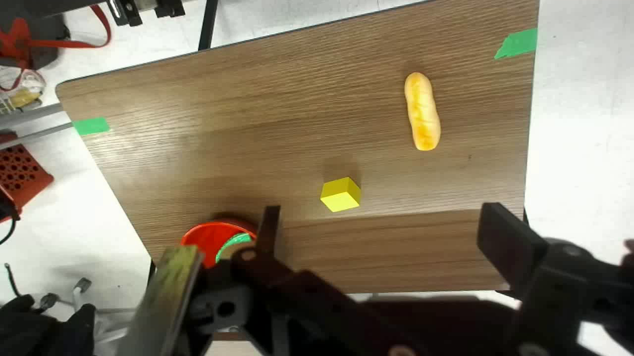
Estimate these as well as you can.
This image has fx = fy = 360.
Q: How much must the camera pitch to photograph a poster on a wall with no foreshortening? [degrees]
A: 57 deg
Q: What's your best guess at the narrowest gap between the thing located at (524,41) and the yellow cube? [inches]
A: 8.9 inches
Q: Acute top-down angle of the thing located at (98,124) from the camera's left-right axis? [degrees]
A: 12 deg
